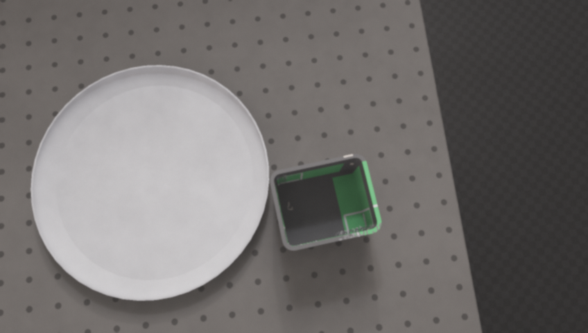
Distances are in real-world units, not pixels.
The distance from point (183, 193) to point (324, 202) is 15.5 cm.
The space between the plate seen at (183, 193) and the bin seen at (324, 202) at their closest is 0.5 cm.
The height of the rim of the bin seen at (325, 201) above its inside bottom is 6.8 cm.
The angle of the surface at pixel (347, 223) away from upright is 90 degrees.
